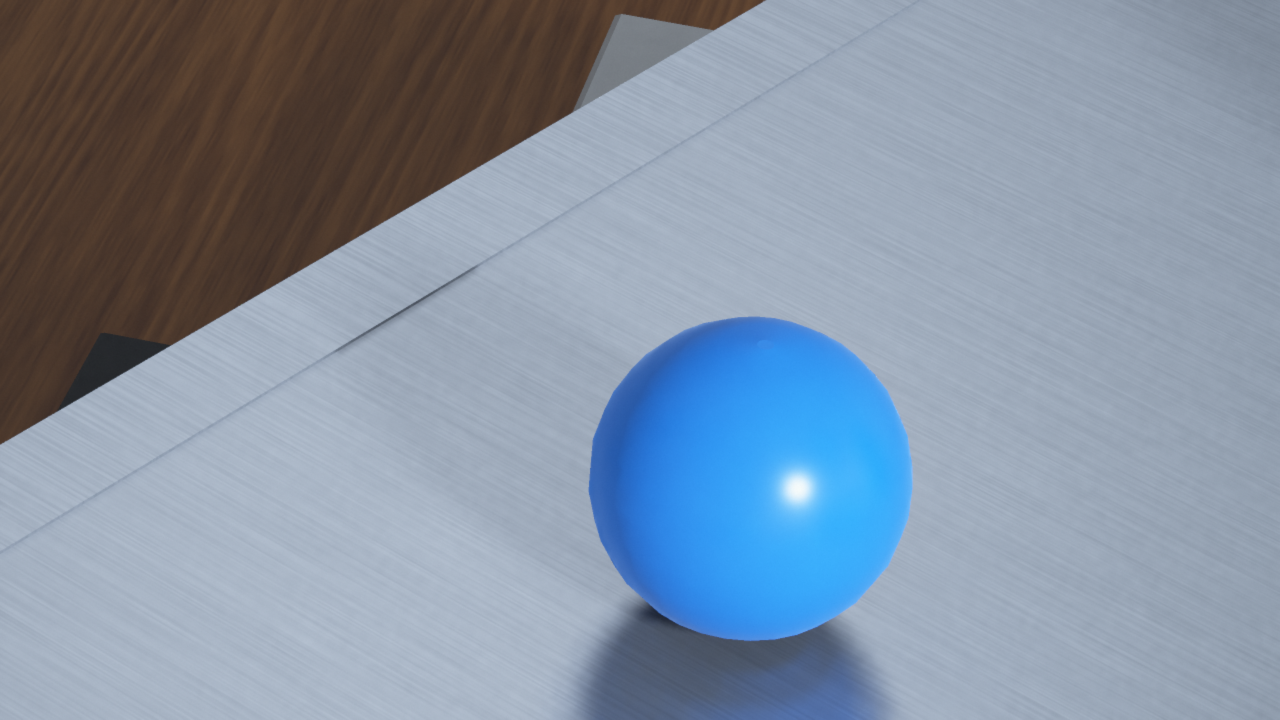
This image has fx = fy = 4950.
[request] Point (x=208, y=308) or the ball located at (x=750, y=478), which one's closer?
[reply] ball located at (x=750, y=478)
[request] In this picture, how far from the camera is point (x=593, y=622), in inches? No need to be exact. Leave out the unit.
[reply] 26
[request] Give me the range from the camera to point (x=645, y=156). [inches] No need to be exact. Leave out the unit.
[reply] 30
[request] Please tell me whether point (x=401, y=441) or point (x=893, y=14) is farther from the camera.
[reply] point (x=893, y=14)
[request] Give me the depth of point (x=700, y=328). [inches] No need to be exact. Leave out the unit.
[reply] 26
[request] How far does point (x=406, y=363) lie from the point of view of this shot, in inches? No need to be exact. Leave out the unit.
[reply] 28
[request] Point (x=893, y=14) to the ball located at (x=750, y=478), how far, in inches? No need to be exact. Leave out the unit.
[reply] 7
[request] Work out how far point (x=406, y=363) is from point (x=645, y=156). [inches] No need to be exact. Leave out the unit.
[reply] 3
